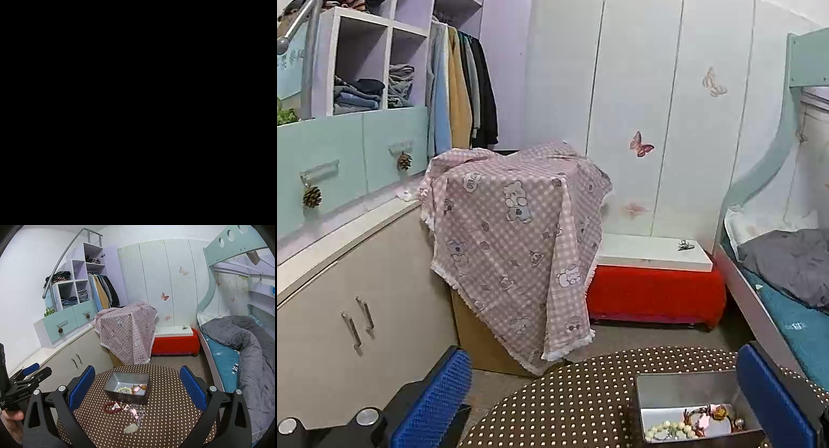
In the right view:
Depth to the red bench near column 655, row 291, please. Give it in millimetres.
Around 1466 mm
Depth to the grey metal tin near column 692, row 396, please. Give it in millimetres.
Around 331 mm
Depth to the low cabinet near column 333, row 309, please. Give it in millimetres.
Around 609 mm
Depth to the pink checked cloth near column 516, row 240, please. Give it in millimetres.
Around 1052 mm
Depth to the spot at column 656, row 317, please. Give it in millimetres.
Around 1514 mm
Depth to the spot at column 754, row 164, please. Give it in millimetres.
Around 1525 mm
